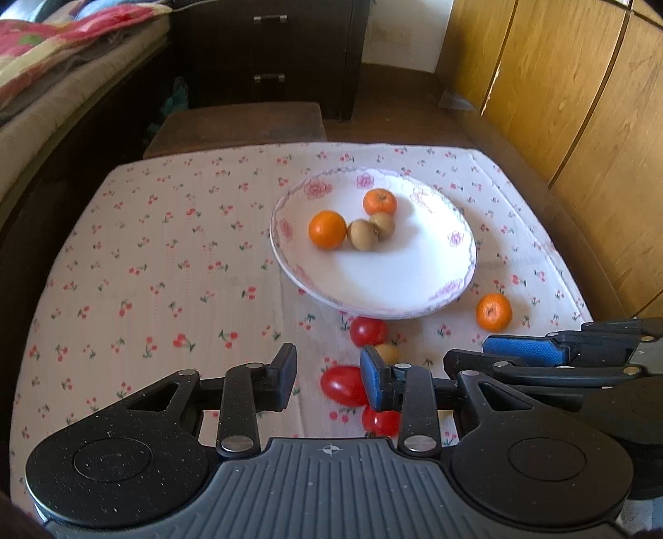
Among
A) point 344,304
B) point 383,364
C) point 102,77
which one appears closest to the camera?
point 383,364

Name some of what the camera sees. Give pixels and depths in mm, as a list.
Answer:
- white floral plate (414,282): 270 mm
- cherry-print cloth (145,270): 257 mm
- dark drawer cabinet (269,54): 727 mm
- loose orange (493,312): 236 mm

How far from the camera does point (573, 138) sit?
0.55 m

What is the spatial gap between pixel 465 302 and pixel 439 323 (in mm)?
38

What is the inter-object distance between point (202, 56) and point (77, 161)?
60.5 centimetres

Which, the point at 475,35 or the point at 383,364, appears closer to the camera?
the point at 383,364

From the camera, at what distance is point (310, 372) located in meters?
0.22

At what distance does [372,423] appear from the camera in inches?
7.15

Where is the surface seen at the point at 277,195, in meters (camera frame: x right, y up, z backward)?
(-0.061, 0.097, -0.342)

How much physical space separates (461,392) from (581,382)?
0.05m

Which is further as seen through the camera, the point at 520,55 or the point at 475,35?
the point at 475,35

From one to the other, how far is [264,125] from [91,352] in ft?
1.29

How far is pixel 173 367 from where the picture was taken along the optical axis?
0.21 metres

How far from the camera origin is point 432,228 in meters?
0.31

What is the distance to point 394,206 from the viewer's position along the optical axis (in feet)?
0.99

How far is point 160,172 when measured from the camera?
0.35 m

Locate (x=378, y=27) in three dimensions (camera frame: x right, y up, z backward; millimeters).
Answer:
(202, 1067, -975)

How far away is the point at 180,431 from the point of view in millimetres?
62
